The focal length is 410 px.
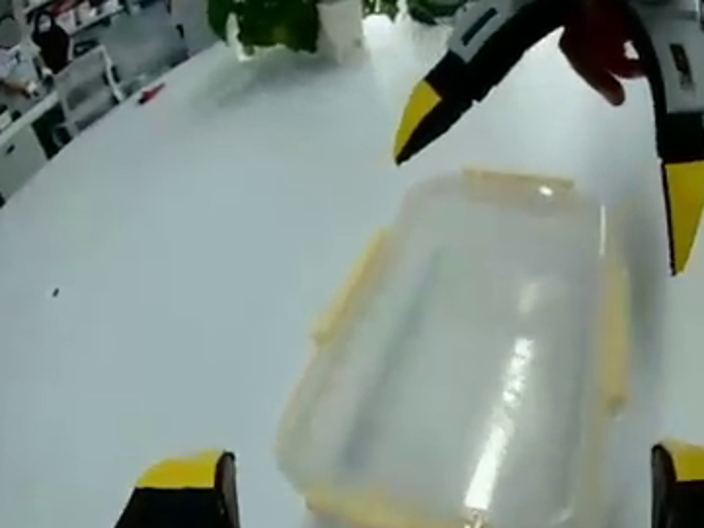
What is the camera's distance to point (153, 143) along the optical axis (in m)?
0.585

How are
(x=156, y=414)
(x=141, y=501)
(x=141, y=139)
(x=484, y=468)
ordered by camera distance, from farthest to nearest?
(x=141, y=139)
(x=156, y=414)
(x=484, y=468)
(x=141, y=501)

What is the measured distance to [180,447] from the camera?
0.215 meters

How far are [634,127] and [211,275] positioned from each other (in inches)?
17.02

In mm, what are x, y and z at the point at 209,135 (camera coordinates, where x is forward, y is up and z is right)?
(534, 174, -204)

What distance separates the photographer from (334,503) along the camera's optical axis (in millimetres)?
176

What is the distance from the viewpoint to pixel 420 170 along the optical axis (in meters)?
0.353

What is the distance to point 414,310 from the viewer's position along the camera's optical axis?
248mm

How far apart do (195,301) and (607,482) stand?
290 mm

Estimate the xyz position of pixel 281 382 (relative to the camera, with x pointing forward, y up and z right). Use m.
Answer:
(0.233, -0.068, -0.043)

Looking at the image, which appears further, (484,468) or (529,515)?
(484,468)

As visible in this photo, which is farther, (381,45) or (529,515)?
(381,45)

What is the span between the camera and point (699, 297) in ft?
0.638

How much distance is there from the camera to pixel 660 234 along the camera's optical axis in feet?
0.784

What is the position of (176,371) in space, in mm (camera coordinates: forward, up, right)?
(257, -70, -122)

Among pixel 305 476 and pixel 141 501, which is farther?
pixel 305 476

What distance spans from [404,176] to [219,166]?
225mm

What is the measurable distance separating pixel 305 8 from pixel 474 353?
1.962 ft

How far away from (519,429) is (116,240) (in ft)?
1.372

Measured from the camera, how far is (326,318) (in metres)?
0.248

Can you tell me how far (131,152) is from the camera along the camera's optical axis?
588 mm

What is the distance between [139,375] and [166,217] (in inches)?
7.53

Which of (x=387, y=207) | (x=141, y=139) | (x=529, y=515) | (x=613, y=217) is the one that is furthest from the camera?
(x=141, y=139)
